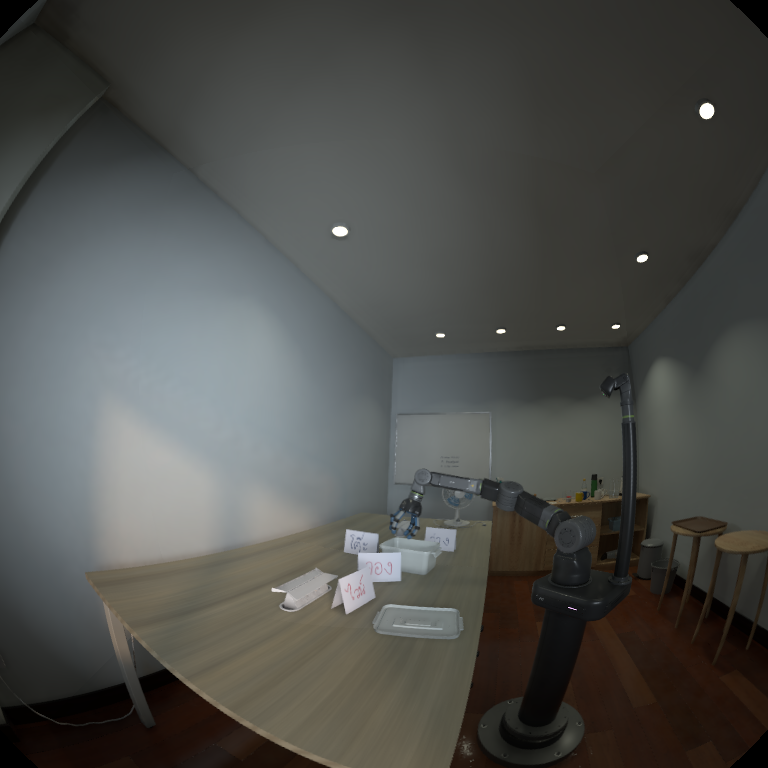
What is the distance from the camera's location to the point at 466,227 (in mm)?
1653

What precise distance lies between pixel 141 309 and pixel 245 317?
0.679m

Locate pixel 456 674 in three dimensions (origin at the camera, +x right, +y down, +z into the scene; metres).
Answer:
(0.169, 0.677, 0.487)

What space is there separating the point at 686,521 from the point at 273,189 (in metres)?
3.522

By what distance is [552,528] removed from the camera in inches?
34.82

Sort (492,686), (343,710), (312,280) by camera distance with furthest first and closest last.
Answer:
(312,280) → (492,686) → (343,710)

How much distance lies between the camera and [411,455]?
12.363 feet

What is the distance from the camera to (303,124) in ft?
3.253

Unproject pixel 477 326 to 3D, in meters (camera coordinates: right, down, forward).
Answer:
(0.950, -0.584, 3.031)

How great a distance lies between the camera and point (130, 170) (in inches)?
32.30

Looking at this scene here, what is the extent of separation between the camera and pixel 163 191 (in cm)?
102.3

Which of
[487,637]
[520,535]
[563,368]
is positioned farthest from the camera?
[563,368]

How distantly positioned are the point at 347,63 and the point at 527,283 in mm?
1966

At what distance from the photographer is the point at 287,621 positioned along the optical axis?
0.712m

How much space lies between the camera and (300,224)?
167.9 centimetres

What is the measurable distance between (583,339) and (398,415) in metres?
2.475

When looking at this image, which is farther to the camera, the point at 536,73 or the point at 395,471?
the point at 395,471

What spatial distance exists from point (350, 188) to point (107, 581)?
79.00 inches

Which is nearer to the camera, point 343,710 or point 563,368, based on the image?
point 343,710

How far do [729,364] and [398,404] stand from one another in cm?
360.2

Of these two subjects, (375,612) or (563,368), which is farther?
(563,368)

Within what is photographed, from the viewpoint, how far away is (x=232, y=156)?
3.654ft

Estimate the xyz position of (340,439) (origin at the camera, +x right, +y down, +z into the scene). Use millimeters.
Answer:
(-383, 488, 2692)
